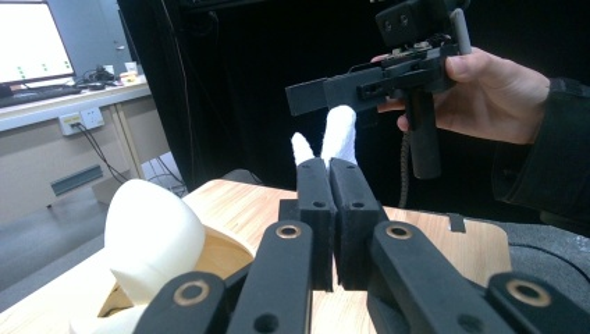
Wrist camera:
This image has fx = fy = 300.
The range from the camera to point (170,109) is 148.6 centimetres.
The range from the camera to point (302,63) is 119.6 centimetres.
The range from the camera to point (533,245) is 130.1 centimetres.
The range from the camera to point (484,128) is 26.3 centimetres.
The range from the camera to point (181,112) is 151.2 centimetres.
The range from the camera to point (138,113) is 159.0 centimetres.
